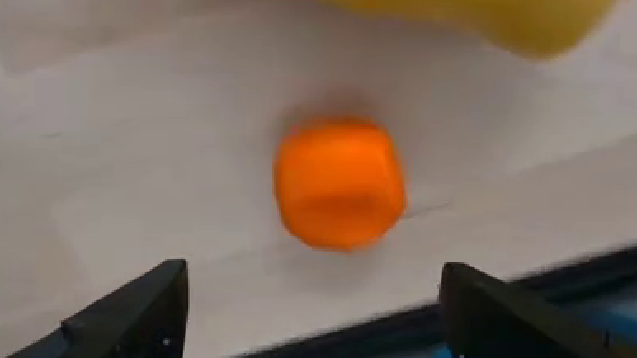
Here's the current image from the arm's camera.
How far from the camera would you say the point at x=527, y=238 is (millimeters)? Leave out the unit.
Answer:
225
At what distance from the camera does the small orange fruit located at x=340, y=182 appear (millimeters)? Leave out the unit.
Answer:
166
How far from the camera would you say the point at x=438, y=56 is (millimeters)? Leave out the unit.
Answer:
182
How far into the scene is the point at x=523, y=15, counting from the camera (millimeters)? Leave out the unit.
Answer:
129
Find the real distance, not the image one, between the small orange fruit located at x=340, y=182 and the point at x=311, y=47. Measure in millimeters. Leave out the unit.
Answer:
45
